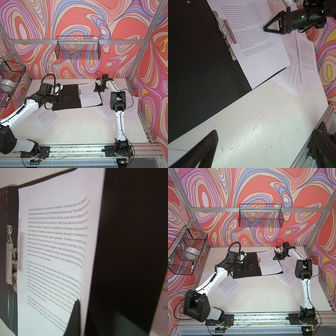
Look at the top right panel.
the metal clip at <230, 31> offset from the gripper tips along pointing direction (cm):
28
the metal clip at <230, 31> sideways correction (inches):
left by 4
